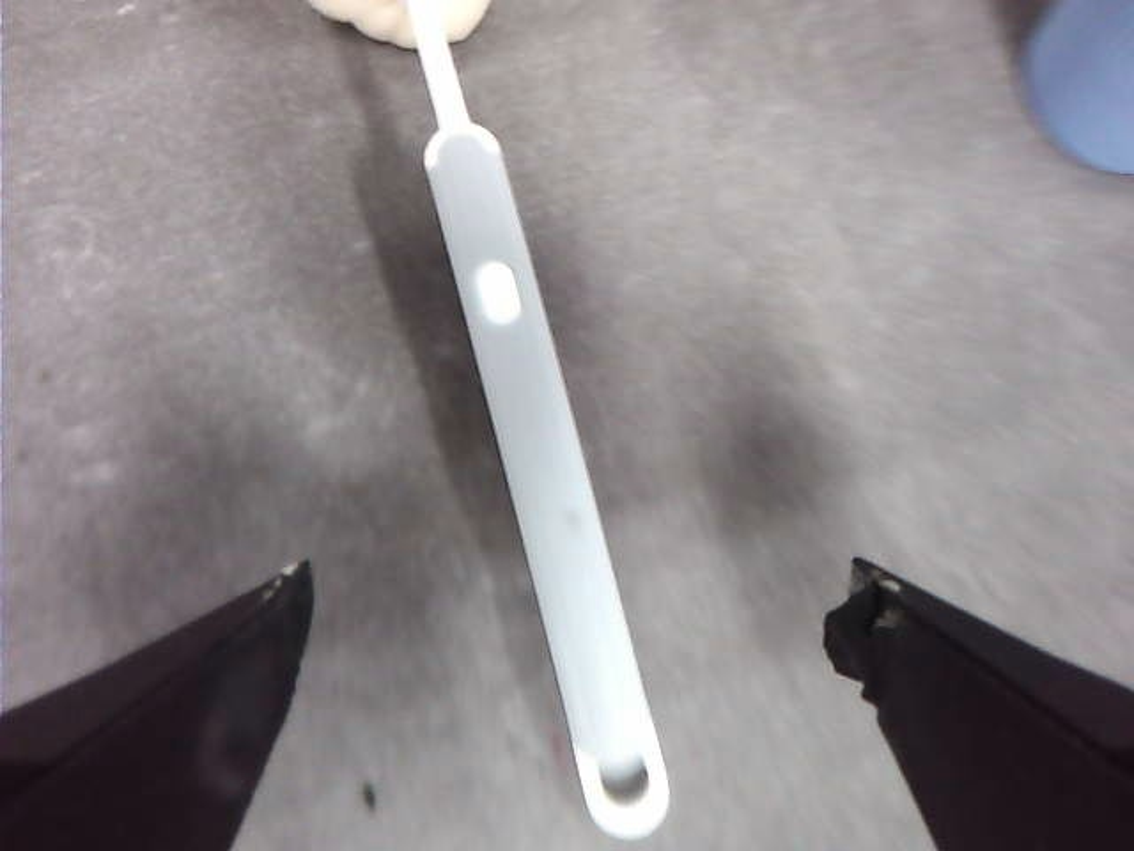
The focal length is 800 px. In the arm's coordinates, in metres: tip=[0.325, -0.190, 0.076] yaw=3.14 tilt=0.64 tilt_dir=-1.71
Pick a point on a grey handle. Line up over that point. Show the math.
Grey handle: pixel (541, 463)
Where the gripper would land: (557, 608)
Offset right in the picture ~ -0.004 m
Offset up in the picture ~ 0.033 m
Picture right, in the arm's axes = (cos(yaw), sin(yaw)) = (cos(3.14), sin(3.14)) = (-1.000, 0.002)
Picture up, in the arm's axes = (-sin(yaw), cos(yaw)) = (-0.002, -1.000)
Move = offset right * picture right + offset up * picture up = -0.004 * (-1.000, 0.002) + 0.033 * (-0.002, -1.000) = (0.004, -0.033) m
Target = tip + move = (0.325, -0.190) + (0.004, -0.033) = (0.329, -0.223) m
Distance to move = sqrt(0.004**2 + (-0.033)**2) = 0.033 m
Lined up before the move (within 0.02 m)? 0.033 >= 0.02, so no
